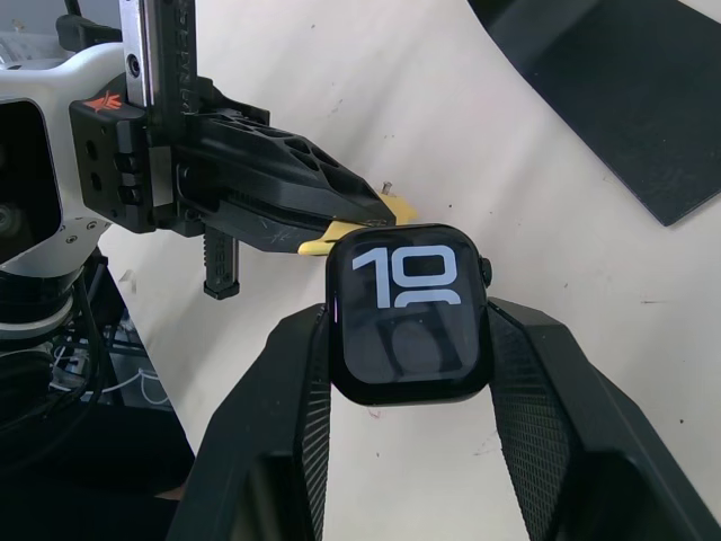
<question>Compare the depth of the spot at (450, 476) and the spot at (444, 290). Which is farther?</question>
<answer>the spot at (450, 476)</answer>
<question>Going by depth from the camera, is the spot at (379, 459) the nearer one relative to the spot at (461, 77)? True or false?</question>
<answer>true</answer>
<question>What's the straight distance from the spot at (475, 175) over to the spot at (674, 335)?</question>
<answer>approximately 10.0 cm</answer>
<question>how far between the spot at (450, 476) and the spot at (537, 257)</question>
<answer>approximately 9.0 cm</answer>
